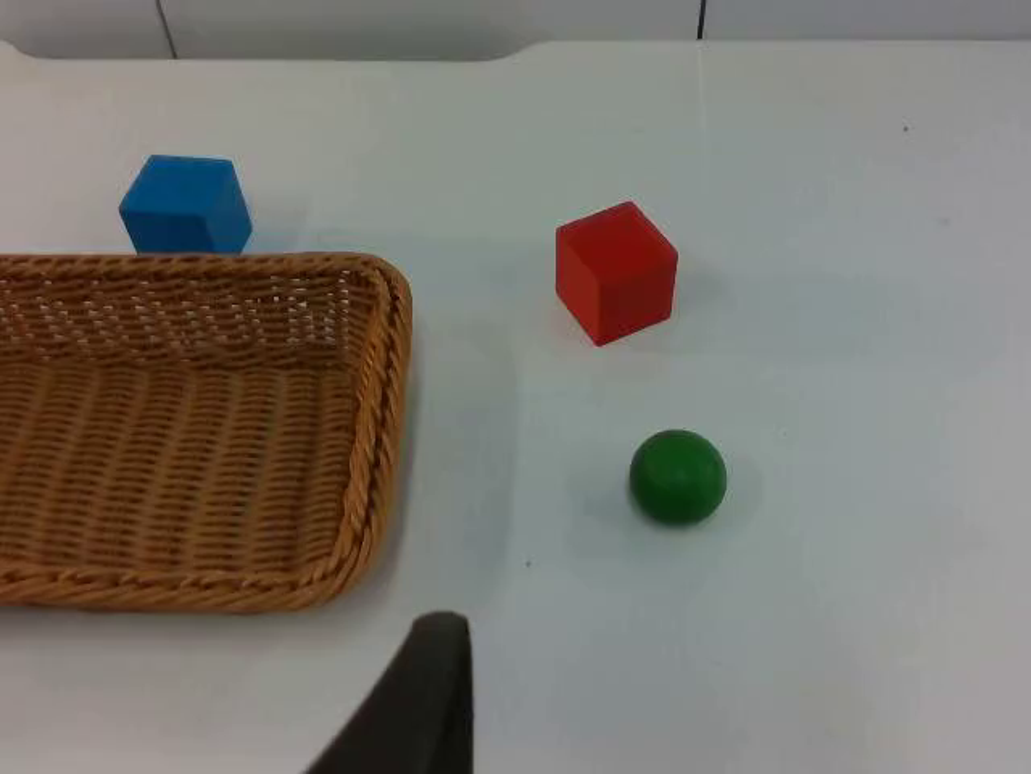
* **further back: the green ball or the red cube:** red cube
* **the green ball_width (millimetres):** 44
